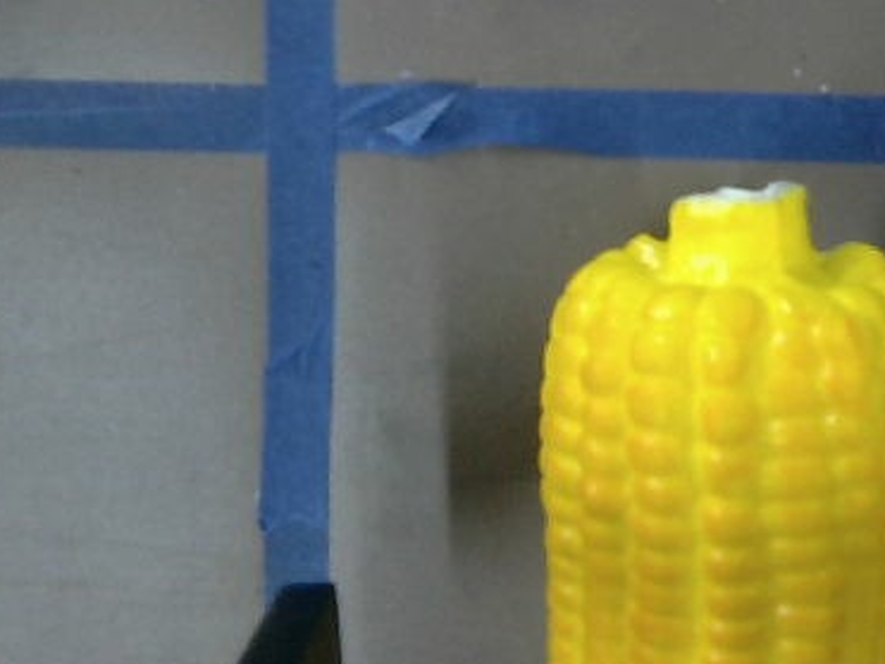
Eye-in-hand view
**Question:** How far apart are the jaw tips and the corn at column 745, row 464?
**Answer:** About 0.047m

